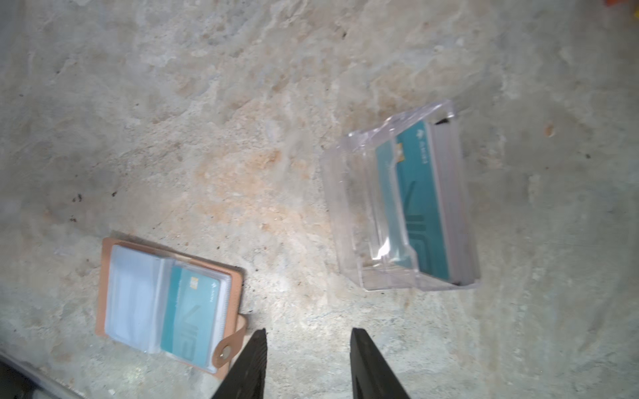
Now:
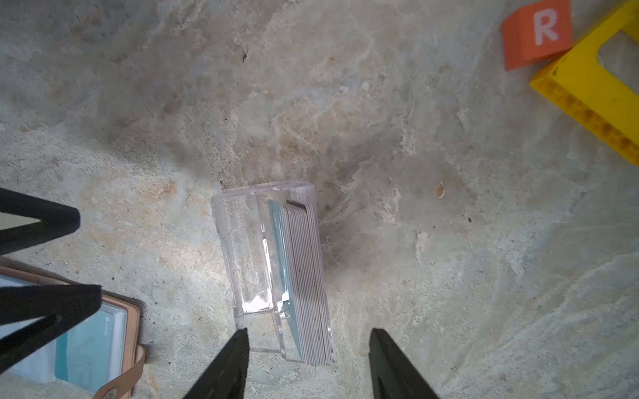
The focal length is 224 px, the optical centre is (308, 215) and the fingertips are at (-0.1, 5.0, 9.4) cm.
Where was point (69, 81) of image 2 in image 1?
[195, 77]
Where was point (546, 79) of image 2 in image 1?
out of view
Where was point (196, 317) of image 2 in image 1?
[295, 282]
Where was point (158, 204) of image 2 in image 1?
[263, 173]
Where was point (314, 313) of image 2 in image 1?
[461, 225]
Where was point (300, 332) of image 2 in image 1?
[447, 247]
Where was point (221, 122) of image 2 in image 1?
[323, 93]
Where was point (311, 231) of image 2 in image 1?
[454, 142]
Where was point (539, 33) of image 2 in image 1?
out of view
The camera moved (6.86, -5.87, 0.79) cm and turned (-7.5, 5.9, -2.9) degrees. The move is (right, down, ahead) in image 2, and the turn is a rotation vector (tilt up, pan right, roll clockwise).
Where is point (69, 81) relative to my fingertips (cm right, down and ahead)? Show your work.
Same point in image 1: (195, 77)
Lens distortion: small
Without the rotation = (195, 77) rotated by (7.5, -5.9, 2.9) degrees = (160, 14)
Parallax in x = 160 - 69 = 91 px
Pixels from centre = 160 - 308 = -148 px
Depth = (focal length * move right - pixels from centre * move ahead) / parallax = (224 * 6.86 - (-148) * 0.79) / 91 = (1536.64 - (-116.92)) / 91 = 1653.56 / 91 = 18.2 cm
Right of the camera ~ -19.3 cm
Down from the camera ~ -10.3 cm
From the fingertips = (right, down, depth) - fingertips = (-19.3, -10.3, 18.2) - (-0.1, 5.0, 9.4) = (-19.2, -15.3, 8.8) cm
Between the fingers? no
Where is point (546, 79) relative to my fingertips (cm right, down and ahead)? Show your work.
Same point in image 1: out of view, so can't triangulate
Estimated depth ~ 15.1 cm
Right of the camera ~ 16.0 cm
Down from the camera ~ -8.6 cm
From the fingertips = (right, down, depth) - fingertips = (16.0, -8.6, 15.1) - (-0.1, 5.0, 9.4) = (16.1, -13.6, 5.7) cm
Between the fingers? no
